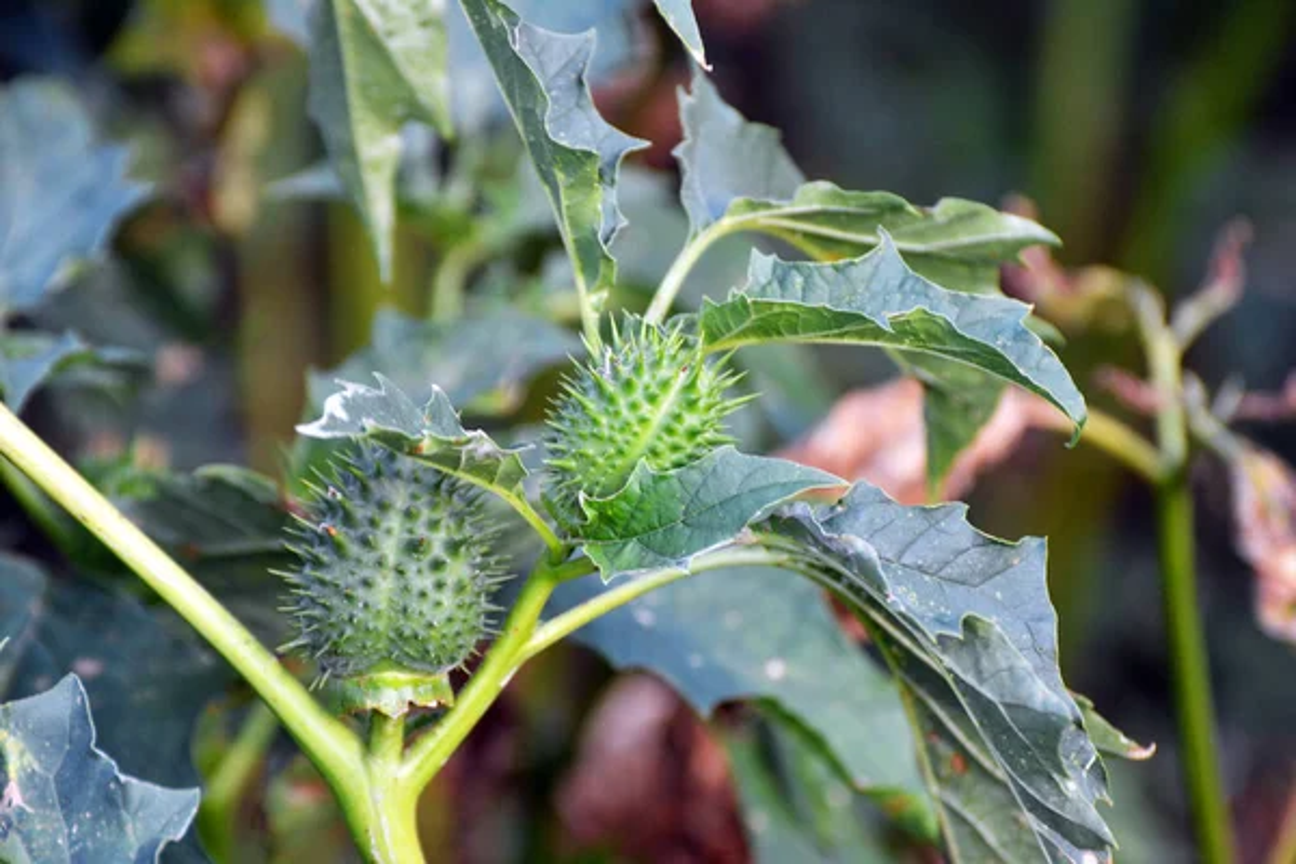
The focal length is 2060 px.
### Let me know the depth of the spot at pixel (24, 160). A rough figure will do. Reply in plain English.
The distance between the lens and the spot at pixel (24, 160) is 0.45m.

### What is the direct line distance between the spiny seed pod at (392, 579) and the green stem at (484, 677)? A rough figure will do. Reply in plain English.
The distance from the spiny seed pod at (392, 579) to the green stem at (484, 677) is 0.02m.

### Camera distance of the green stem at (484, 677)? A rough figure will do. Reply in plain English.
From where the picture was taken, the green stem at (484, 677) is about 0.31m away.

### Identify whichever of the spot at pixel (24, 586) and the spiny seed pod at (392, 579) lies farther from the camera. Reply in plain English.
Between the spot at pixel (24, 586) and the spiny seed pod at (392, 579), the greater distance from the camera belongs to the spot at pixel (24, 586).

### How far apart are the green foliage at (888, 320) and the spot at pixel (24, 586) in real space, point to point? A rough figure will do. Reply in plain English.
The spot at pixel (24, 586) lies at a distance from the green foliage at (888, 320) of about 0.18m.

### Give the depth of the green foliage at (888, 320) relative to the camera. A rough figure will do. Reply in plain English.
Relative to the camera, the green foliage at (888, 320) sits at a depth of 0.30m.

